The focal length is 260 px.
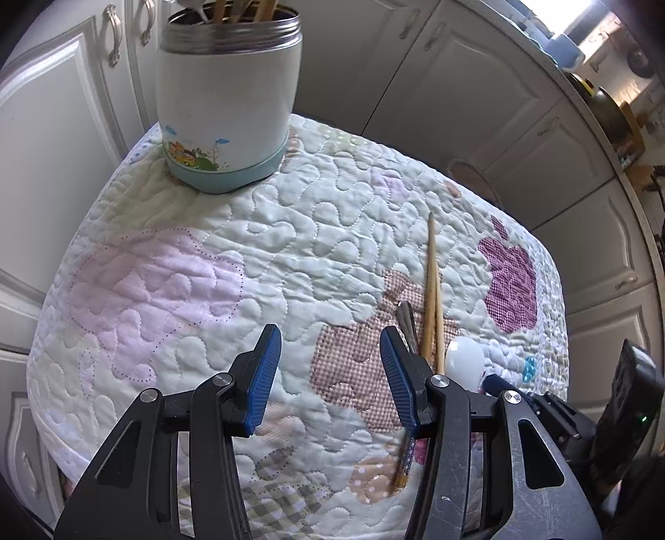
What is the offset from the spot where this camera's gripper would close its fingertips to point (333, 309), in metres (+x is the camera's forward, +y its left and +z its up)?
(0.039, -0.003, 0.010)

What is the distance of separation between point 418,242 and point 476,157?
2.556ft

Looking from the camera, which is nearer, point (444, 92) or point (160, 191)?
point (160, 191)

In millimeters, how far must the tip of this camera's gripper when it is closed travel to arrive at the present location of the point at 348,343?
38

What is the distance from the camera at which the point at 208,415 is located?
0.060m

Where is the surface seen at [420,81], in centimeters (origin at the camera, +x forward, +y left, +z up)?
(54.4, -26.1, 54.2)

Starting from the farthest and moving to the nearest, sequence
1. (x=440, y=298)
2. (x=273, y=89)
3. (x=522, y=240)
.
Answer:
1. (x=522, y=240)
2. (x=440, y=298)
3. (x=273, y=89)

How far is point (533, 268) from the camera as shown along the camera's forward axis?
266 mm

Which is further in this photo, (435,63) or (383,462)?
(435,63)

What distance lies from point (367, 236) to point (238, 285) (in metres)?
0.103

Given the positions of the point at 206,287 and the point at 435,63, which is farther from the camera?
the point at 435,63

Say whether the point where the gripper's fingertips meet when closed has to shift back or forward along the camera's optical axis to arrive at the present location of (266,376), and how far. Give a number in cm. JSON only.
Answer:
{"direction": "back", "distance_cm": 3.7}

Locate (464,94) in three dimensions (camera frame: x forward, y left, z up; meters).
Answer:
(0.534, -0.395, 0.514)

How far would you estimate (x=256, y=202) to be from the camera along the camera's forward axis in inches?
7.11

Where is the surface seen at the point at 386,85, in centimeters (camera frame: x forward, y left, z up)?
(59.0, -16.9, 54.3)

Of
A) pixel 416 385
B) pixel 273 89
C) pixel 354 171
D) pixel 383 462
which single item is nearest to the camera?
pixel 416 385

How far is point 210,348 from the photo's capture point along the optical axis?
0.454ft

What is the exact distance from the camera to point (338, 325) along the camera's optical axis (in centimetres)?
16.6

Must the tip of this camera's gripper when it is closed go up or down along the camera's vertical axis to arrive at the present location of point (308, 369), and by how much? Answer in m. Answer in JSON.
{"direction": "down", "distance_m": 0.026}

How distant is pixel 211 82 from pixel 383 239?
0.536 feet

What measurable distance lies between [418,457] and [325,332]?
12.4cm

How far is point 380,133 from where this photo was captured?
0.765m

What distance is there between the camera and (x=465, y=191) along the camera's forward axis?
25.7 cm

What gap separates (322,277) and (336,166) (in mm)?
105

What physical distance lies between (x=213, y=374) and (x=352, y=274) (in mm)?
115

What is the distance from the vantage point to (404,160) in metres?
0.238

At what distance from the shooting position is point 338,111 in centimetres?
71.7
